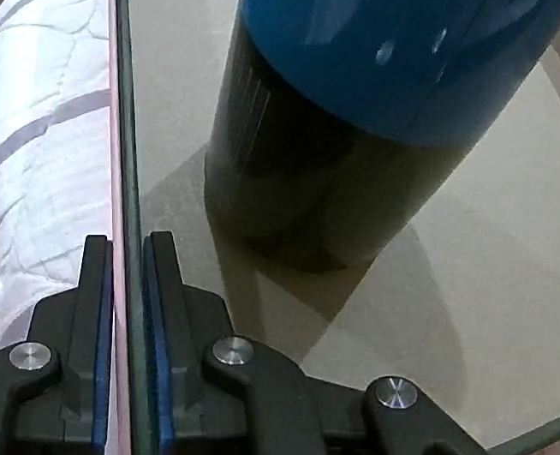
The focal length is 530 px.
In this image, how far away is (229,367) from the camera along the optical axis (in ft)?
0.266

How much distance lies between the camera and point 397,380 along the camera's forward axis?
3.25 inches

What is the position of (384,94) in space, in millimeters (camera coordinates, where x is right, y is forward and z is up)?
(18, 87, 21)

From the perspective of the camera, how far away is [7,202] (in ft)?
0.490

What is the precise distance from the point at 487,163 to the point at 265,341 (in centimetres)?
11.1

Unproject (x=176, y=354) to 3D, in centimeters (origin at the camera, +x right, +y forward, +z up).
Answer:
(-1.6, 8.4, -2.1)

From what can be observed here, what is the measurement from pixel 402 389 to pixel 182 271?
3.34 inches

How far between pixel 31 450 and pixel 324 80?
7.6cm

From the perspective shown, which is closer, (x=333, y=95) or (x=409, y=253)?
(x=333, y=95)

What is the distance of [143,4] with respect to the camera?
0.633 feet

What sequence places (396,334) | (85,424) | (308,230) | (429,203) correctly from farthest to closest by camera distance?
(429,203)
(396,334)
(308,230)
(85,424)

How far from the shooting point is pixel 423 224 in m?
0.175

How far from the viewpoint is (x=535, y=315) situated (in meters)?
0.169

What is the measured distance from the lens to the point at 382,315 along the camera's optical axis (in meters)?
0.157

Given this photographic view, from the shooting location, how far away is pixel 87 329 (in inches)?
3.35

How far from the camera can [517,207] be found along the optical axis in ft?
0.618

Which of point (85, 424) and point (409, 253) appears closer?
point (85, 424)

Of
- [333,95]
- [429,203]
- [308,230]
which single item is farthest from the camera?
[429,203]

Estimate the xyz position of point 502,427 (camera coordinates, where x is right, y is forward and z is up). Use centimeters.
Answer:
(7.3, 14.8, -6.4)

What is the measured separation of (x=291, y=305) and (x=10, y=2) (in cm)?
17.3

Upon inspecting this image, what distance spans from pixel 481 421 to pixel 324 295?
0.066m

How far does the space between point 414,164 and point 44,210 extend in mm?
105

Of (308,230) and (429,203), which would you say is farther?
(429,203)
